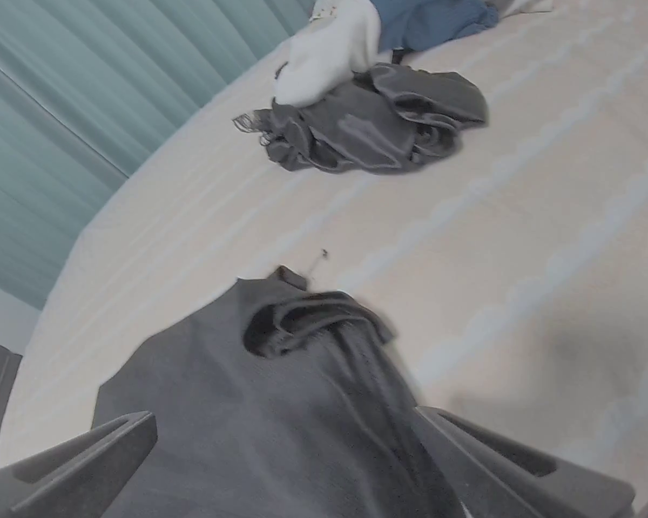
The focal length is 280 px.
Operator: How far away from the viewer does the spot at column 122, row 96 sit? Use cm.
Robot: The spot at column 122, row 96 sits about 110.1 cm away.
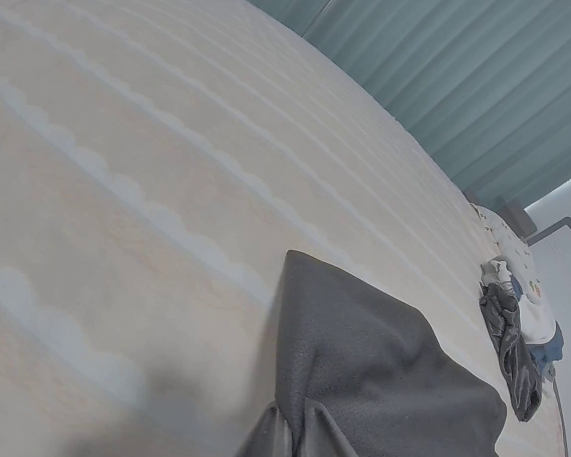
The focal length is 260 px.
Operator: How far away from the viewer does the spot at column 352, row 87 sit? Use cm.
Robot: The spot at column 352, row 87 sits about 85.6 cm away.
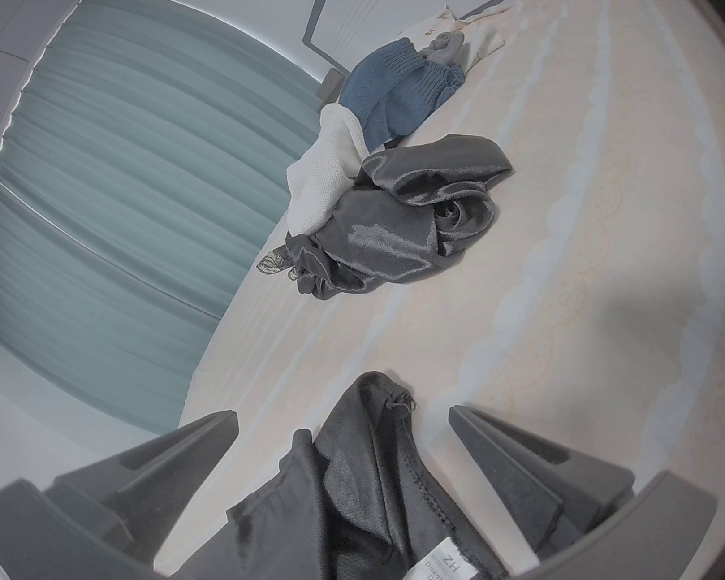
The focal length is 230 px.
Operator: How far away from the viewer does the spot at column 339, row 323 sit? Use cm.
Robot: The spot at column 339, row 323 sits about 20.6 cm away.
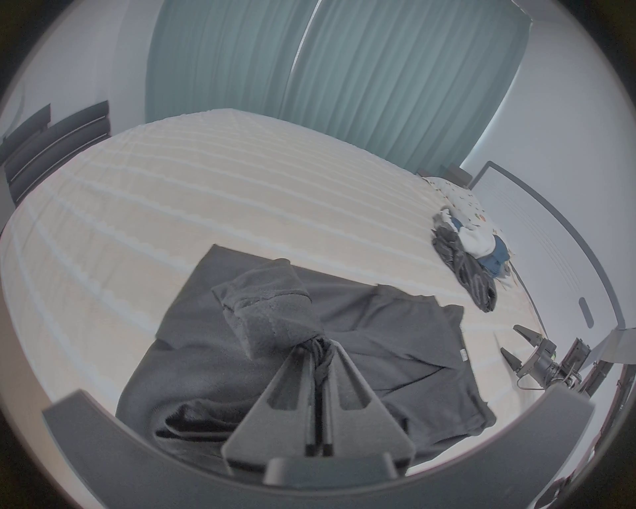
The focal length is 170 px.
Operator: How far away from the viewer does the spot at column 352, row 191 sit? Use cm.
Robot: The spot at column 352, row 191 sits about 45.9 cm away.
